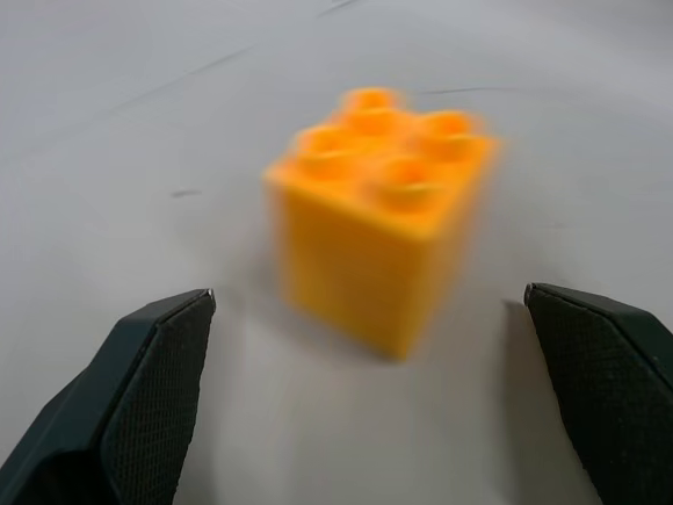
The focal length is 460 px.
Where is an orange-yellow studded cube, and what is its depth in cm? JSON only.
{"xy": [374, 188], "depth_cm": 7.5}
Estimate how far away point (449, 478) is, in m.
0.08
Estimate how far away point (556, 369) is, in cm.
8.7
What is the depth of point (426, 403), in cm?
9.1
